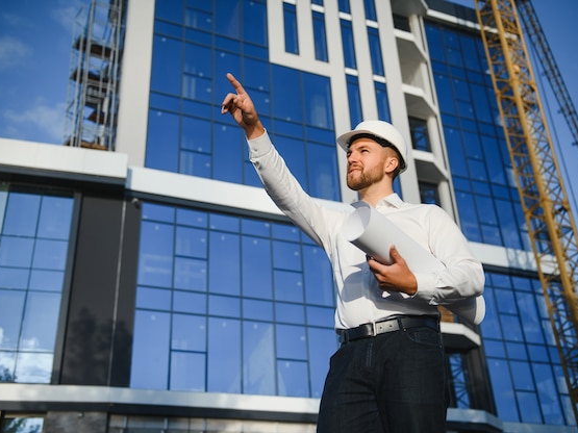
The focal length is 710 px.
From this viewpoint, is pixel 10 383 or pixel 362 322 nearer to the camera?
pixel 362 322

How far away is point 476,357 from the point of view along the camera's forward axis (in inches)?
1196

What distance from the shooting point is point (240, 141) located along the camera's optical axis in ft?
93.3

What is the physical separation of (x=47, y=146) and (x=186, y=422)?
10.2m

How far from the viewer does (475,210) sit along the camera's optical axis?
113ft

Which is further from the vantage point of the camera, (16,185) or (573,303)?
(573,303)

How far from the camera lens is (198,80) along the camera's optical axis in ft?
94.8

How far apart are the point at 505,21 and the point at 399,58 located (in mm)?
10297

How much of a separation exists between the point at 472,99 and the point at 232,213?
710 inches

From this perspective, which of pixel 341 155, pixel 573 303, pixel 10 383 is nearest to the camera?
pixel 10 383

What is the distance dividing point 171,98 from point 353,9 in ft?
40.9

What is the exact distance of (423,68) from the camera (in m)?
38.4

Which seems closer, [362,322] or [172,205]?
[362,322]

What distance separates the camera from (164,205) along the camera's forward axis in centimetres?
2580

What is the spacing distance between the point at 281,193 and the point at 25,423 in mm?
19900

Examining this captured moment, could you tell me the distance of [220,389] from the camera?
2325 centimetres

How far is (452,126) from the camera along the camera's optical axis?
120 ft

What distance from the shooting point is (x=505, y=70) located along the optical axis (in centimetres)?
4103

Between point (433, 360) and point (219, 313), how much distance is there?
2160 centimetres

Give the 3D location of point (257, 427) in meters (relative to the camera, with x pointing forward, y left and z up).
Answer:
(23.43, 1.03, -6.92)

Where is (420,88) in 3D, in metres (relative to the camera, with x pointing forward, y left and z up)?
(36.32, -6.69, 6.50)

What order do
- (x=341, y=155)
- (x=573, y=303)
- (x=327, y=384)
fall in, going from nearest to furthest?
(x=327, y=384) → (x=341, y=155) → (x=573, y=303)

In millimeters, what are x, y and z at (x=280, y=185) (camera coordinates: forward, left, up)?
(3842, 45, 165)
